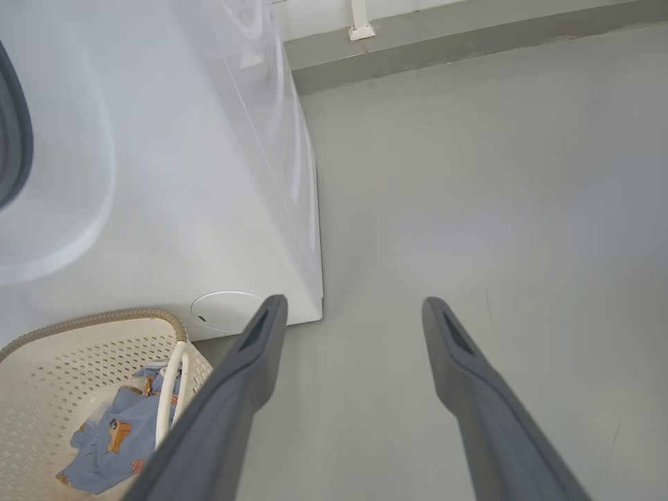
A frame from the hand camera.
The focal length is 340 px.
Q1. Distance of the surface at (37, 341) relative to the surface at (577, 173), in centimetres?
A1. Roughly 84.2 cm

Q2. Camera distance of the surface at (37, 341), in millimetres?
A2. Roughly 430 mm

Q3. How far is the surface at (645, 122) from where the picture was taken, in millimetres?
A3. Roughly 603 mm

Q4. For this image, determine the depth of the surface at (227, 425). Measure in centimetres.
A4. Roughly 6.2 cm

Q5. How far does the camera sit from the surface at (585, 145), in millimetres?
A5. Roughly 599 mm

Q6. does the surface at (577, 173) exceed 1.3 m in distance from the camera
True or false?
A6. False

